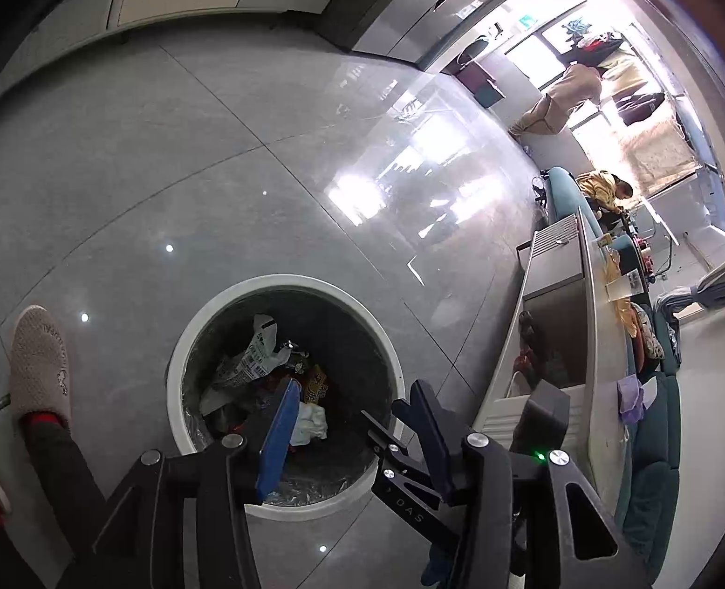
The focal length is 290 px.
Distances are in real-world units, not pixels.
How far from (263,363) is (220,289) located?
24.4 cm

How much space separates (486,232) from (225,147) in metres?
1.030

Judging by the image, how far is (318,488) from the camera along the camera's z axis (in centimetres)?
23.8

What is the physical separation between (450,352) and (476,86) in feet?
10.078

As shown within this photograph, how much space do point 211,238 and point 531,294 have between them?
0.887 meters

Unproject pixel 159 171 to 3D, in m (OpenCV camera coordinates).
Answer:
(-0.443, -0.281, 0.472)

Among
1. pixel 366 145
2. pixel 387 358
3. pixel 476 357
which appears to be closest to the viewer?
pixel 387 358

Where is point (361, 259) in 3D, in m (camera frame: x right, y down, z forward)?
(-0.003, -0.084, 0.686)

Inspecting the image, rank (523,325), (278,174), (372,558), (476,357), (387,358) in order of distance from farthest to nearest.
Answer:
(476,357), (523,325), (278,174), (372,558), (387,358)

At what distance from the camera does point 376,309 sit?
0.660 m

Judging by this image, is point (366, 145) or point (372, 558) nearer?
point (372, 558)

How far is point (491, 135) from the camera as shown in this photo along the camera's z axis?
1.977 m

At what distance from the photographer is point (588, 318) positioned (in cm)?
49.6

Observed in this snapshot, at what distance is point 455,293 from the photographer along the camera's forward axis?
847 millimetres

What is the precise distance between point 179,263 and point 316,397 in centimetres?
35.5

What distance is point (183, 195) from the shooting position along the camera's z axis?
0.491 m

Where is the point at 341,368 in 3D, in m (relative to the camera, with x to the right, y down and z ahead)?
(-0.027, 0.096, 0.360)

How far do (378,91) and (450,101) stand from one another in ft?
3.081

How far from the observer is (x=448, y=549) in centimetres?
10.2

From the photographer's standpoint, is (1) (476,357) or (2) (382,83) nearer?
(1) (476,357)

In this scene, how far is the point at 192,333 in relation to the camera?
0.686 ft

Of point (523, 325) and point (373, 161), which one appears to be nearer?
point (523, 325)

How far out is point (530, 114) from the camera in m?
2.350
